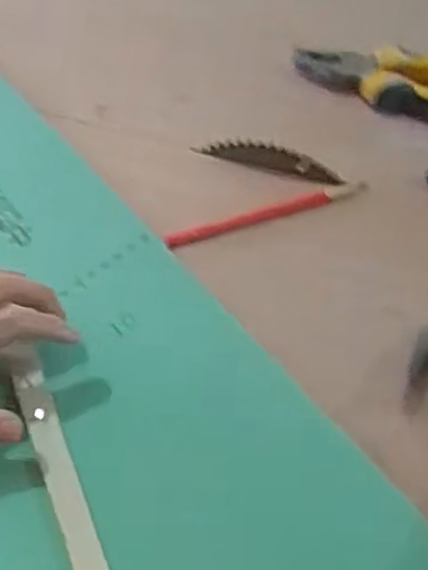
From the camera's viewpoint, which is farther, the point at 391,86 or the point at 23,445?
the point at 391,86

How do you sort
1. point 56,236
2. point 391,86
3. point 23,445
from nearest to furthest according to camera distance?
point 23,445 < point 56,236 < point 391,86

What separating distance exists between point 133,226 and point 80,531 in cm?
23.5

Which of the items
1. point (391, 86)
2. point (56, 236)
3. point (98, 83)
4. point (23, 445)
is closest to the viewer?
point (23, 445)

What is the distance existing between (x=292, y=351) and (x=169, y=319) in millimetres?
94

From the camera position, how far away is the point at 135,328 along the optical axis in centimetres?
49.1

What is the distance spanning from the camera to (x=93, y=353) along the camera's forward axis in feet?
1.57

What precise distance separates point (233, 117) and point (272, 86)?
0.05 meters

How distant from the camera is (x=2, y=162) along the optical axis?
569 mm

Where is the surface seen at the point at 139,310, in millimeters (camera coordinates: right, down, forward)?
(-55, 20, 498)

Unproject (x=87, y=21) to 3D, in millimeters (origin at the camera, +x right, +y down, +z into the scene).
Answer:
(-122, -247, 682)

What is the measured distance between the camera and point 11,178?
559 millimetres

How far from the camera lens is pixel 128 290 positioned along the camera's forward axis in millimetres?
509

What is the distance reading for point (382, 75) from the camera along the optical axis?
596 millimetres

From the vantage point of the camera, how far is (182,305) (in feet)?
1.64

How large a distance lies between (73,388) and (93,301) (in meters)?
0.07

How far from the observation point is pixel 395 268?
0.51 metres

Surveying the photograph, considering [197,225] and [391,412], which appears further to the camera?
[197,225]

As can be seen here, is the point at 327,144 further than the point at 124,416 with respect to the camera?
Yes

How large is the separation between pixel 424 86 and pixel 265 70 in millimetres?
141

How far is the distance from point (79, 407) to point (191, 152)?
0.794ft

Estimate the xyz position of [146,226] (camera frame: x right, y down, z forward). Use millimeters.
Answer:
(-53, -44, 534)

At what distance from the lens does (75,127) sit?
1.980 feet
